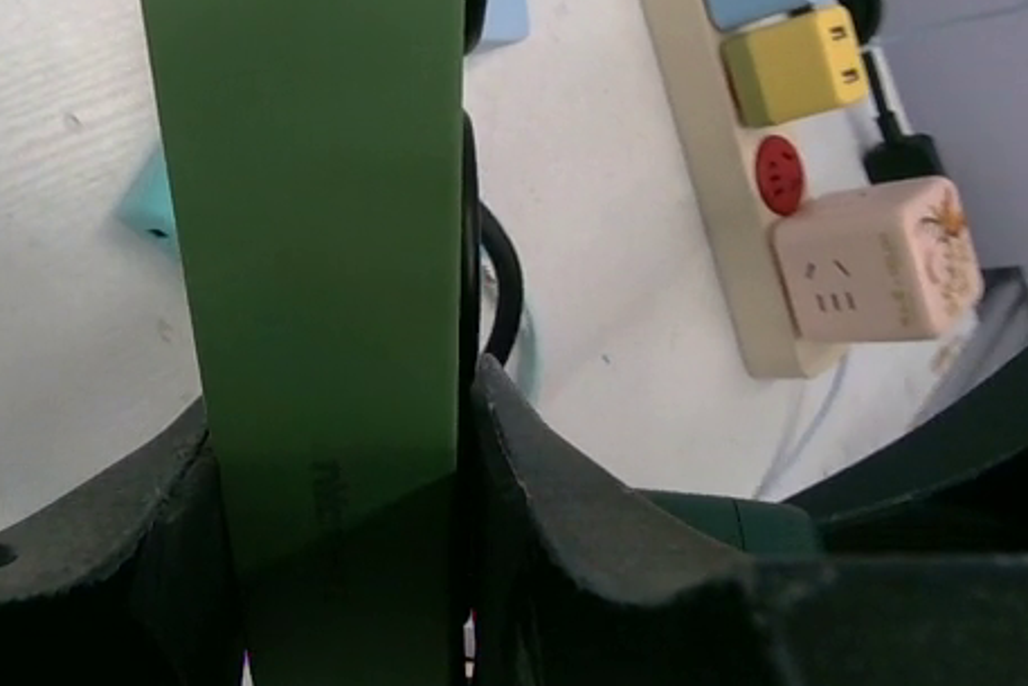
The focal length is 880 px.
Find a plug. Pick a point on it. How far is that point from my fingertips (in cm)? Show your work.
Where the fingertips would meet: at (366, 368), depth: about 14.8 cm
Plug: at (797, 68), depth: about 35.5 cm
Ahead = object depth - fingertip depth = 35.5 - 14.8 = 20.7 cm
Right of the fingertips: about 16.4 cm
Down from the fingertips: about -8.7 cm
Distance = sqrt(ahead^2 + right^2 + down^2) = sqrt(20.7^2 + 16.4^2 + (-8.7)^2) = 27.8 cm
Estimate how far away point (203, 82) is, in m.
0.08
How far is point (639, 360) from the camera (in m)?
0.37
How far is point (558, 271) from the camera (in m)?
0.35
